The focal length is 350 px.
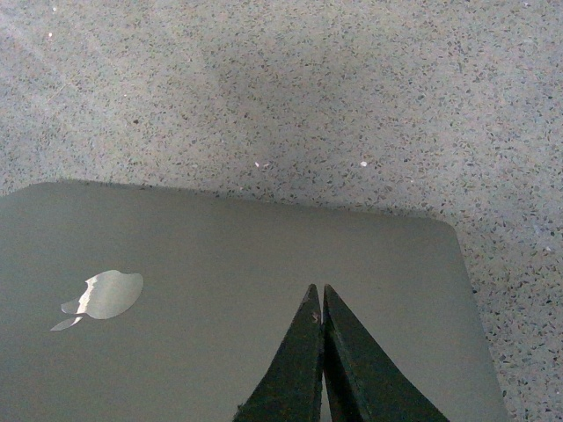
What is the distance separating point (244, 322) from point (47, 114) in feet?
0.86

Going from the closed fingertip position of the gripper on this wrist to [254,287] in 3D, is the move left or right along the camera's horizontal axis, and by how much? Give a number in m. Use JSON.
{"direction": "left", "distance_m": 0.025}

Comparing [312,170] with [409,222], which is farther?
[312,170]

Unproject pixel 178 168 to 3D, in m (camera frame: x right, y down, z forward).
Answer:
(-0.078, -0.035, 0.264)

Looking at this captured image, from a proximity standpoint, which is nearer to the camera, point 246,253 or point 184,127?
point 246,253

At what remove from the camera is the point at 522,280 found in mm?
195

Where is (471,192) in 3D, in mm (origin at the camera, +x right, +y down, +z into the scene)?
(117, -14, 214)

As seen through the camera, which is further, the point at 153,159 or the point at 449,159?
the point at 153,159

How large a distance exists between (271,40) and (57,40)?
21.6 cm

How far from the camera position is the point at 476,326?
0.19m

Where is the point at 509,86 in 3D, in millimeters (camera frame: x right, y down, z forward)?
(150, -85, 228)

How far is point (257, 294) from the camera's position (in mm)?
213

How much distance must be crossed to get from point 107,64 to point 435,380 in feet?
1.14

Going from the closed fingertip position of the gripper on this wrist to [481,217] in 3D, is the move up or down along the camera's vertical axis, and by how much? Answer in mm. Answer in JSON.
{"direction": "up", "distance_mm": 21}

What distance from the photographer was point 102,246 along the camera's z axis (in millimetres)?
249

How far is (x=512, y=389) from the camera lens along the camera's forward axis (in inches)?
7.15

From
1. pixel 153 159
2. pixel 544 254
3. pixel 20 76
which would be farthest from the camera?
pixel 20 76

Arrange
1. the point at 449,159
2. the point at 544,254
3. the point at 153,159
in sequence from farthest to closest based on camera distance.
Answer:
the point at 153,159, the point at 449,159, the point at 544,254

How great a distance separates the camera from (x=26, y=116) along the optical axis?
31.3 cm

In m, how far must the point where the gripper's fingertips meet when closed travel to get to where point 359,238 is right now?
0.12

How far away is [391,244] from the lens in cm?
20.6

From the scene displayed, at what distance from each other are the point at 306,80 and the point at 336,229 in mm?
120

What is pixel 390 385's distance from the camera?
0.06m

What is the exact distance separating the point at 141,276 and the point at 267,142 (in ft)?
0.42

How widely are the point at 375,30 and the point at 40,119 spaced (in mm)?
293

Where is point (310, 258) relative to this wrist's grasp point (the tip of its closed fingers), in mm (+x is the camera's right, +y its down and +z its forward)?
(9, 4, 114)

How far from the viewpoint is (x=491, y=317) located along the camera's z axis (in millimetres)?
193
